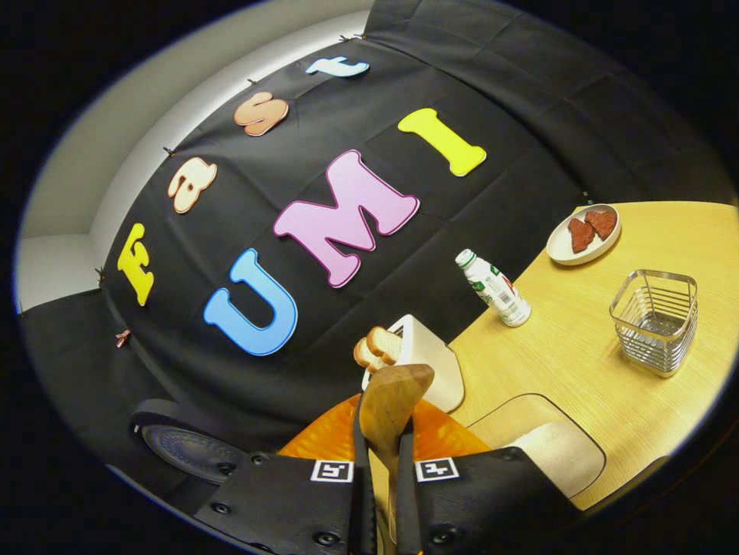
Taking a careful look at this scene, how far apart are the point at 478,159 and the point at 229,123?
2.977ft

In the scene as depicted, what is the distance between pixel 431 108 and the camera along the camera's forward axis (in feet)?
2.016

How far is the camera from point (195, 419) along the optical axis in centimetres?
62.3

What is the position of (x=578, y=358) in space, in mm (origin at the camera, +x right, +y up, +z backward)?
(303, -133, -244)

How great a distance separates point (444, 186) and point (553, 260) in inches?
14.76

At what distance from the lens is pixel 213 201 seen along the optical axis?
68.8 centimetres

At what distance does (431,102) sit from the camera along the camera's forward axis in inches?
24.19

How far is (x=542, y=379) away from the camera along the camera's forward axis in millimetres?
277

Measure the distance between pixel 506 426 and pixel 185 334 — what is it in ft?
3.281

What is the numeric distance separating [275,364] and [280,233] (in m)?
0.461

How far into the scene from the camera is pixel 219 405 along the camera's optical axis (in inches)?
26.32

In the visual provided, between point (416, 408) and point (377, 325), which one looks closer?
point (416, 408)

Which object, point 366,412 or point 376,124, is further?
point 376,124

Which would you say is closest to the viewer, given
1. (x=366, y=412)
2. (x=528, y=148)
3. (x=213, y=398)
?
(x=366, y=412)

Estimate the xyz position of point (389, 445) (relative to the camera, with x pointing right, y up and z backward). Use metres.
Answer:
(0.008, -0.084, -0.085)

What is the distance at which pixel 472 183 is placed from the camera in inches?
24.85

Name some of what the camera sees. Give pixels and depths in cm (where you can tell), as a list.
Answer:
- wooden spoon [391, 397]: 9.4 cm
- wire chopstick holder [653, 320]
- white toaster [431, 358]: 41.2 cm
- small bottle [495, 287]: 41.1 cm
- wooden table [580, 362]: 23.6 cm

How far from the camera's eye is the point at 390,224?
65.4 centimetres
